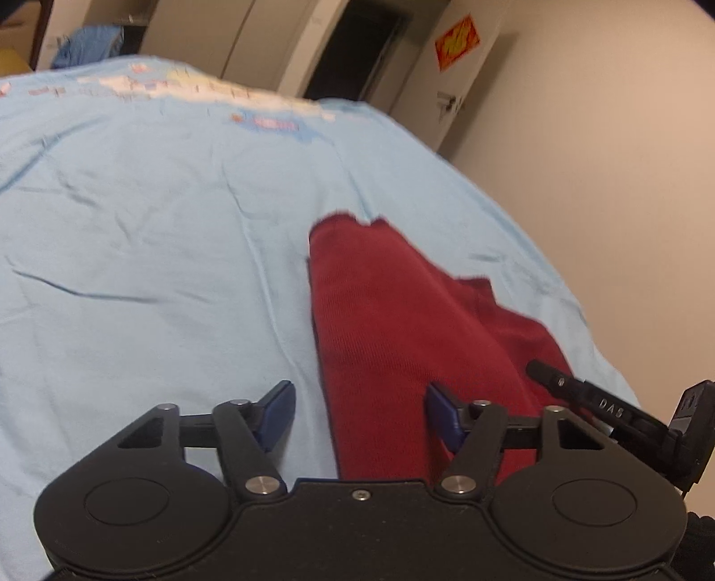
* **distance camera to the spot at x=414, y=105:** 2.32 m
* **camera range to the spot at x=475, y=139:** 2.22 m
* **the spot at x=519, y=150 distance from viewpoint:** 1.84 m
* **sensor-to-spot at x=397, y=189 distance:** 0.53 m
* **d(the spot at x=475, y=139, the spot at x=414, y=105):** 0.57 m
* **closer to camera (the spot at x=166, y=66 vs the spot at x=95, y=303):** the spot at x=95, y=303
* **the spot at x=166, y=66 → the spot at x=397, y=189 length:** 1.34 m
